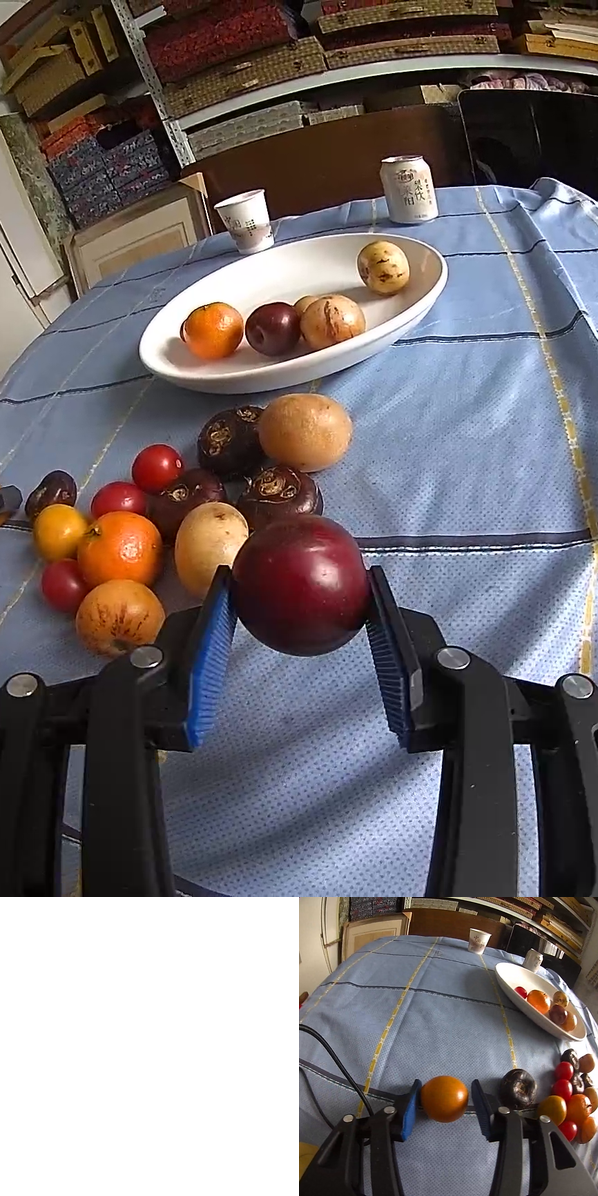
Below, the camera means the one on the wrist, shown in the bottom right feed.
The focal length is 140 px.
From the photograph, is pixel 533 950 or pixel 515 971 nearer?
pixel 515 971

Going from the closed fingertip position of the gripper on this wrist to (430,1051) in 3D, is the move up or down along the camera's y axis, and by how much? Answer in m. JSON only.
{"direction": "up", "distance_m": 0.032}

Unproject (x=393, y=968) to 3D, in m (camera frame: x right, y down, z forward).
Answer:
(-0.110, -0.159, 0.241)

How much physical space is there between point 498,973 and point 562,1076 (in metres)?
0.201

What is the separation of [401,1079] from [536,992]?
9.60 inches

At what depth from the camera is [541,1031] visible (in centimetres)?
20.8

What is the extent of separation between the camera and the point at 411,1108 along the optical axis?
0.085 meters

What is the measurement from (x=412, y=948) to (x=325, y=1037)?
348 millimetres

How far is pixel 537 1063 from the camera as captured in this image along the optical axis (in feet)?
0.549

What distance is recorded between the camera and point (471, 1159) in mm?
92

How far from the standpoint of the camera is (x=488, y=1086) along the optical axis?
0.450 feet

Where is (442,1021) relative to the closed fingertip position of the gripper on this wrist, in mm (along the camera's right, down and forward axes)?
(-5, -68, 47)

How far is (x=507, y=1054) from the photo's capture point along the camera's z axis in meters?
0.166

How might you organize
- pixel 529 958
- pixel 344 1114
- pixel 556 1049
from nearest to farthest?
pixel 344 1114 → pixel 556 1049 → pixel 529 958

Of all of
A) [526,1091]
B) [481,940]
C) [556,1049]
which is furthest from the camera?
[481,940]

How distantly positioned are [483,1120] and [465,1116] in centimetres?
4.1

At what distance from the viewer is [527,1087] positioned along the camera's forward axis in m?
0.121

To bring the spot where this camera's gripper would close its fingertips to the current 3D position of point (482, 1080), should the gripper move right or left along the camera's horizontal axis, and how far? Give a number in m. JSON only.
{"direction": "right", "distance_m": 0.038}

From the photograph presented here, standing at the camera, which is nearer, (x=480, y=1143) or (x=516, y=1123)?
(x=516, y=1123)

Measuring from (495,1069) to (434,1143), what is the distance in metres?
0.102

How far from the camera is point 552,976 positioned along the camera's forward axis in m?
0.489

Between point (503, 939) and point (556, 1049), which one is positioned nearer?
point (556, 1049)

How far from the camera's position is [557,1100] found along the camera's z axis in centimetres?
10.5

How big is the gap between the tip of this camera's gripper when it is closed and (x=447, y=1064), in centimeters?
2.4

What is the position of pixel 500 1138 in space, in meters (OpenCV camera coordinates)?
(0.030, 0.052, 0.064)

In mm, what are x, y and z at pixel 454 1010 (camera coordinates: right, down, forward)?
(9, -50, 194)

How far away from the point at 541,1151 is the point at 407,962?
1.166 ft
